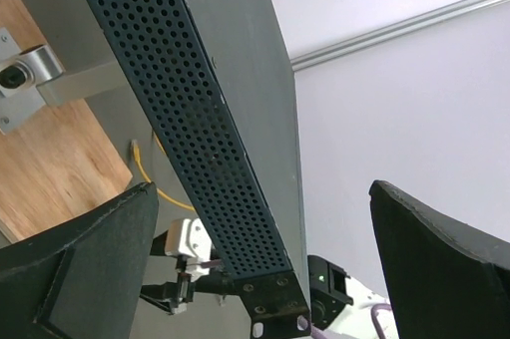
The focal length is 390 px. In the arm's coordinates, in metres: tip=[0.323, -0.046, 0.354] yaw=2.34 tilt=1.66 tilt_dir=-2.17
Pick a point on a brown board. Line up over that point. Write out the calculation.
Brown board: at (33, 177)
Where the gripper would land: left of the image
Offset right in the image: about 0.068 m
Offset up in the image: about 0.217 m
Image right, in the arm's axes = (cos(yaw), sin(yaw)) = (cos(2.34), sin(2.34)) = (-0.696, 0.718)
Image up, in the arm's axes = (-sin(yaw), cos(yaw)) = (-0.718, -0.696)
Move = offset right * image right + offset up * image up = 0.068 * (-0.696, 0.718) + 0.217 * (-0.718, -0.696) = (-0.203, -0.102) m
New position = tip + move = (0.323, -0.046) + (-0.203, -0.102) = (0.120, -0.148) m
Length of the move = sqrt((-0.203)^2 + (-0.102)^2) = 0.227 m
Lined up to begin with (within 0.02 m)? 0.227 >= 0.02, so no
